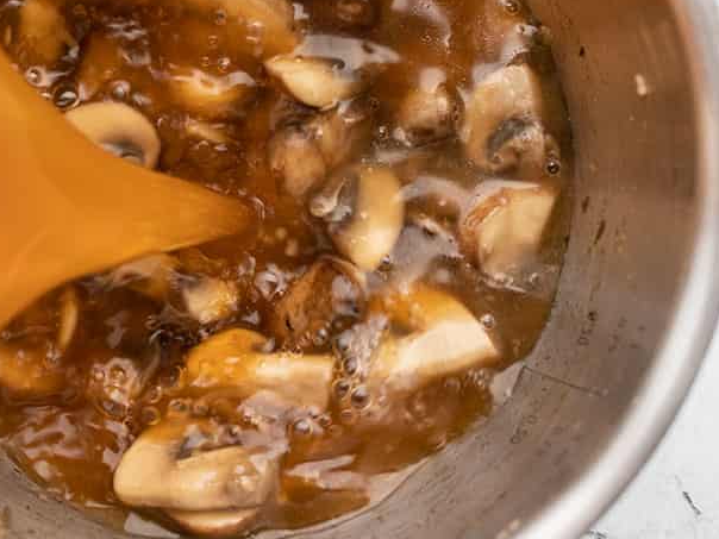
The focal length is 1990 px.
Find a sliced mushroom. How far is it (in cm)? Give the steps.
Position in the image: (193, 470)
Endpoints: (118, 465), (277, 477)
Size in the image = sqrt((277 - 118)^2 + (477 - 465)^2) = 159 px
Real size ≈ 3.3 cm
Distance = focal length * real size / size in the image = 1990 * 3.3 / 159 = 41.3 cm
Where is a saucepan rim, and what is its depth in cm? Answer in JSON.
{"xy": [688, 308], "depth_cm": 37.5}
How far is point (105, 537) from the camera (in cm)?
42.0
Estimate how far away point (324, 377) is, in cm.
42.0
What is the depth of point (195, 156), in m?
0.43
